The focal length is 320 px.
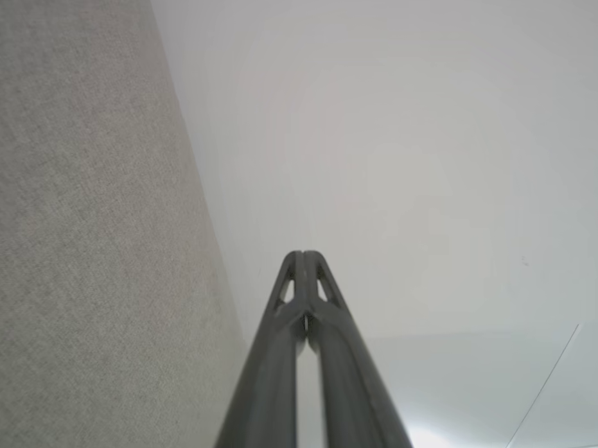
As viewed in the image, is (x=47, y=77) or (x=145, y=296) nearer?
(x=47, y=77)

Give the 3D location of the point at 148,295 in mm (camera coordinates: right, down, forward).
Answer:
(-112, 53, 239)

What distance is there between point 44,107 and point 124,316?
5.29 inches

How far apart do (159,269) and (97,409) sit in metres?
0.101

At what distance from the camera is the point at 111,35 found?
9.01 inches

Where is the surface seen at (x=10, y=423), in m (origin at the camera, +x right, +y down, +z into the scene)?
(-0.131, 0.091, 0.142)

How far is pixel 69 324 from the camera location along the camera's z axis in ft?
0.570

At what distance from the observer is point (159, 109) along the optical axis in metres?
0.287

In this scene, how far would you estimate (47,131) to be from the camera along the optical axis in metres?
0.169

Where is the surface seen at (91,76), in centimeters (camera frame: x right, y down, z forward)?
(-13.7, -9.8, 20.5)

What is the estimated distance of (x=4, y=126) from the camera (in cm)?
14.7

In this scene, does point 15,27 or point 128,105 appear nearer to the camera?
point 15,27

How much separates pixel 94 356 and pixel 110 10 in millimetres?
244

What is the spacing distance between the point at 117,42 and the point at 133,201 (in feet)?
0.404

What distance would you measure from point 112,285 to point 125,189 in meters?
0.067

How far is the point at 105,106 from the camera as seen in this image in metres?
0.214

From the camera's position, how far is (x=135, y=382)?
218 millimetres

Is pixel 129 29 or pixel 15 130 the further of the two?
pixel 129 29

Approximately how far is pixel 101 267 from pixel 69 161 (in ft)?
0.217

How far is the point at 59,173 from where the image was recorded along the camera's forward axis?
175 millimetres

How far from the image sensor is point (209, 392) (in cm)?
32.3
